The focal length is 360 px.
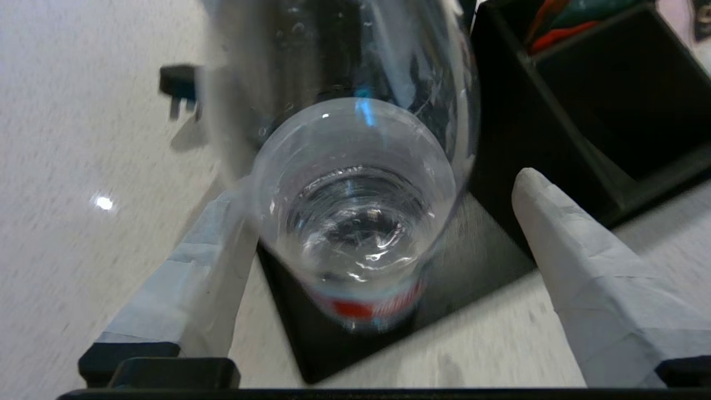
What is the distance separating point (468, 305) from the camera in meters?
0.220

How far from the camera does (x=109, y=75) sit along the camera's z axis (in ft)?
1.107

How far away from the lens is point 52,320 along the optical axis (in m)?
0.237

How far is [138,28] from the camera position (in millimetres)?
365

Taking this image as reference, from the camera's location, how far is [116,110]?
1.040ft

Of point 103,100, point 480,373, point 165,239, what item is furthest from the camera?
point 103,100

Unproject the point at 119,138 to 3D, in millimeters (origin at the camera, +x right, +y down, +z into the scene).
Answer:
(-201, -56, 302)

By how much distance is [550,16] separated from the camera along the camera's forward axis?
0.652ft

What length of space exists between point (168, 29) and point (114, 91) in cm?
8.6

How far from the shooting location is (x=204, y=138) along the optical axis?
29.4 centimetres

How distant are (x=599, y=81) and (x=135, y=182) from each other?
0.339 metres

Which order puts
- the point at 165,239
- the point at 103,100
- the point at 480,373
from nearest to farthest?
the point at 480,373 → the point at 165,239 → the point at 103,100

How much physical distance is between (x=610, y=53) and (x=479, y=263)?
14.9cm

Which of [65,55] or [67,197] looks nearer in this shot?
[67,197]

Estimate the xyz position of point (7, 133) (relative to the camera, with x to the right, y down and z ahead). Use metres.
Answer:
(-0.309, -0.063, 0.315)

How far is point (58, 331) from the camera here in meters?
0.233

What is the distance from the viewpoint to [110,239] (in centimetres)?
26.0

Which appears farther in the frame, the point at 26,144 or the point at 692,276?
the point at 26,144

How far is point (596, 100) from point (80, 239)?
0.375m

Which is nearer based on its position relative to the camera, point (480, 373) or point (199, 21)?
point (480, 373)

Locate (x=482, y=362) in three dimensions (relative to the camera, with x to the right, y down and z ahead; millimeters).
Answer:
(70, 90, 206)

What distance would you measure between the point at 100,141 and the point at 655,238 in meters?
0.420

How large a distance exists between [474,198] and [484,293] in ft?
0.206
